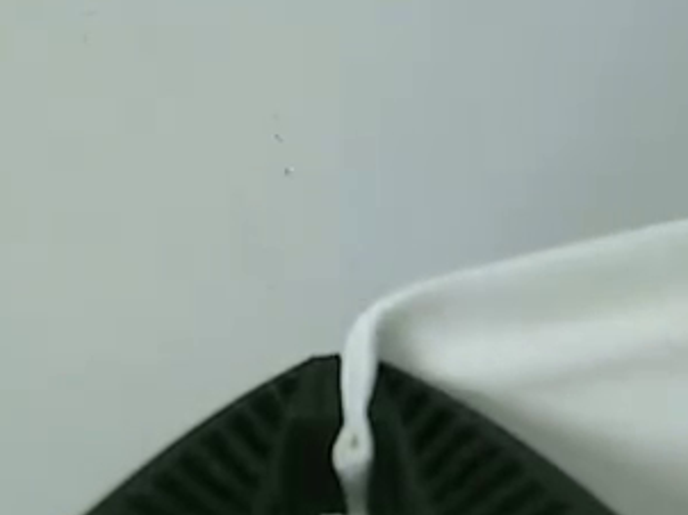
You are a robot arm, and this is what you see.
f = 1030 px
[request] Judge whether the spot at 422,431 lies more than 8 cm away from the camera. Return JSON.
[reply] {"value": true}
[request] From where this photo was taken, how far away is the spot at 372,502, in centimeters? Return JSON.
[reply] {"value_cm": 12.4}
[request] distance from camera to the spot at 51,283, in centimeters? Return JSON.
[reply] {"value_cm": 36.4}
